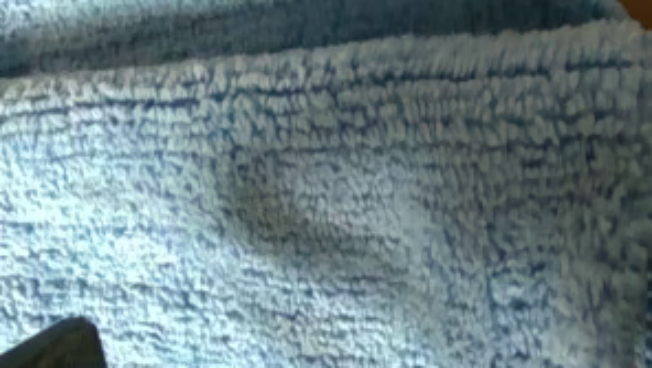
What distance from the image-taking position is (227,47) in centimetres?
13.2

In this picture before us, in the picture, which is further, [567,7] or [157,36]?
[157,36]

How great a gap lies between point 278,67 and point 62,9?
7.2cm

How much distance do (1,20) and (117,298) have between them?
70 millimetres

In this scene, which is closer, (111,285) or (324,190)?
(324,190)

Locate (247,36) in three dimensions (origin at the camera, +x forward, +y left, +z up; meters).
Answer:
(0.129, 0.014, 0.027)

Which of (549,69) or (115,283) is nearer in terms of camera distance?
(549,69)

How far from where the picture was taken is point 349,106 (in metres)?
0.098

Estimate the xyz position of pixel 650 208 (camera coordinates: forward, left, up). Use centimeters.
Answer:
(7.6, -3.6, -0.3)

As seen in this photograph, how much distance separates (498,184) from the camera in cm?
8.7

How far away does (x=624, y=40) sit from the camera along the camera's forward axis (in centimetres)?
7.5

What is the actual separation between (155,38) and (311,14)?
0.038 m

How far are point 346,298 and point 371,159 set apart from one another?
2.6 cm

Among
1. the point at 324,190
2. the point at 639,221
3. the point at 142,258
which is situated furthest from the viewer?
the point at 142,258

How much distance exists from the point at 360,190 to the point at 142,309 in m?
0.061

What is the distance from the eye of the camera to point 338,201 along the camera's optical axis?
0.105 metres

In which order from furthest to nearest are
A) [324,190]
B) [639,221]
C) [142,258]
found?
[142,258] > [324,190] > [639,221]

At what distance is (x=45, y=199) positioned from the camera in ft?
0.475

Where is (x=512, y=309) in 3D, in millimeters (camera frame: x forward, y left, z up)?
(92, -24, -16)

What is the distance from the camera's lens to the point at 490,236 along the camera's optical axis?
0.091 meters

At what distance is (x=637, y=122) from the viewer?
75mm

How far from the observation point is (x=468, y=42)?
8.9 cm

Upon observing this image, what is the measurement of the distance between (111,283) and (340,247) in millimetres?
57
